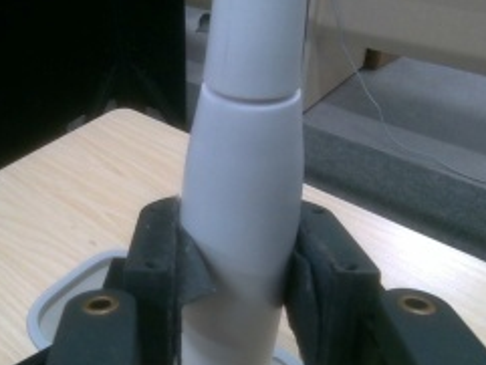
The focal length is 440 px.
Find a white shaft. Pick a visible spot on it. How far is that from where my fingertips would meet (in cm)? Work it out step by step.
Where the fingertips would meet: at (225, 229), depth ≈ 11.2 cm
White shaft: at (240, 206), depth ≈ 8.2 cm
Forward = object depth − fingertip depth = 8.2 − 11.2 = -3.0 cm
Right of the fingertips ≈ 0.1 cm
Down from the fingertips ≈ -0.6 cm
Straight-line distance = √(forward² + right² + down²) = √((-3.0)² + 0.1² + (-0.6)²) = 3.1 cm
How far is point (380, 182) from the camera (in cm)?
150.1
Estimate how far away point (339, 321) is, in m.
0.075
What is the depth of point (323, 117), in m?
1.804
